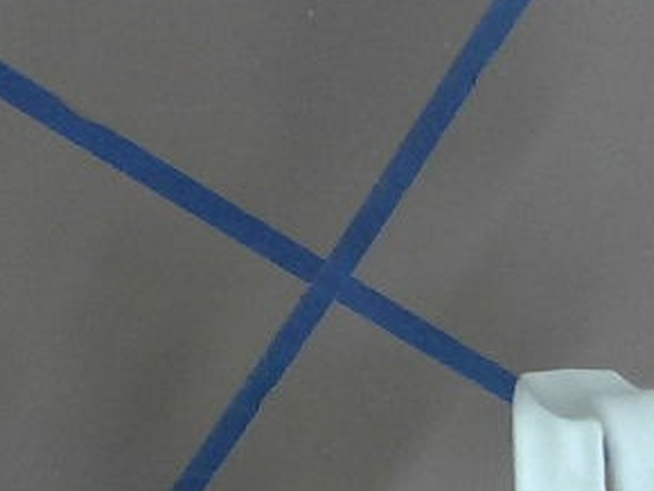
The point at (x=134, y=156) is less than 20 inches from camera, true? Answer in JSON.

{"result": true}

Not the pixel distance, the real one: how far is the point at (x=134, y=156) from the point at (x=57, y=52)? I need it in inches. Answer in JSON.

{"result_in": 1.5}

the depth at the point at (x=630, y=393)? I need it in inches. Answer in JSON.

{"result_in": 6.4}

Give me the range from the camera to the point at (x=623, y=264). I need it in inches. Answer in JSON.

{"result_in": 13.8}

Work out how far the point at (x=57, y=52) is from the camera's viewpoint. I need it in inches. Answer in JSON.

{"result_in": 12.6}

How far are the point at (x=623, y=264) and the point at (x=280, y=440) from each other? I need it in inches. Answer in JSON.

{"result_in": 5.1}

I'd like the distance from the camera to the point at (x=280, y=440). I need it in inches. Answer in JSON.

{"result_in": 14.0}

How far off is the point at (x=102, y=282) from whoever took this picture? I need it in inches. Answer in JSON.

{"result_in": 13.3}

